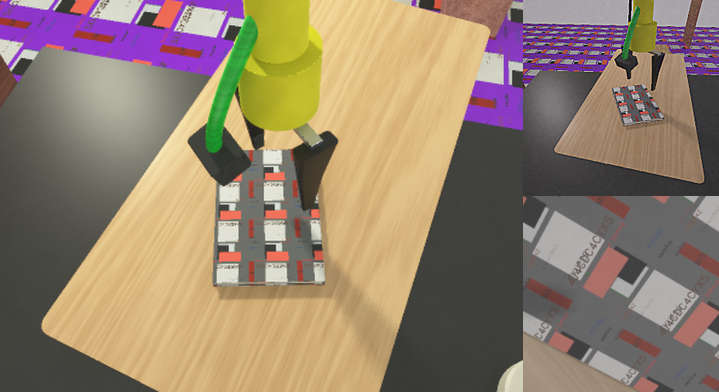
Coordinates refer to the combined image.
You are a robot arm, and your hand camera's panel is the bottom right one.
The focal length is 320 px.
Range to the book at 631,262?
15.2 centimetres.

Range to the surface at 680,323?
16.5 centimetres.

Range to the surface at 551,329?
16.6 centimetres.

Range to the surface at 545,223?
14.4 centimetres.

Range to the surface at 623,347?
17.1 centimetres.

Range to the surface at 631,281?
15.6 centimetres.

